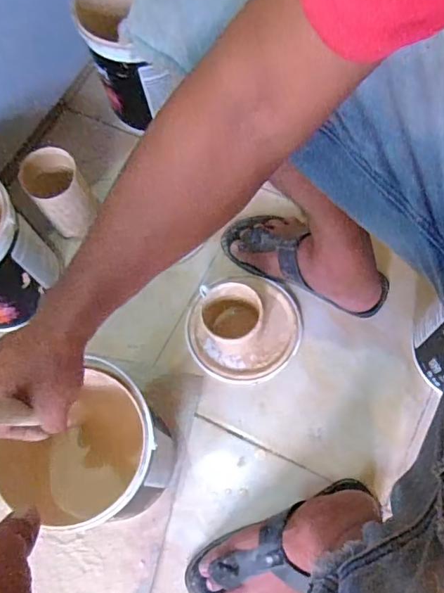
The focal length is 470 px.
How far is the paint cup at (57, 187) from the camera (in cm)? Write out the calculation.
Edge pixels: (30, 152), (90, 226)
True size: about 14.9 cm
Size in pixels = sqrt((90 - 30)^2 + (226 - 152)^2) = 95 px
Distance from the camera = focal length * true size / size in pixels = 470 * 14.9 / 95 = 73.7 cm
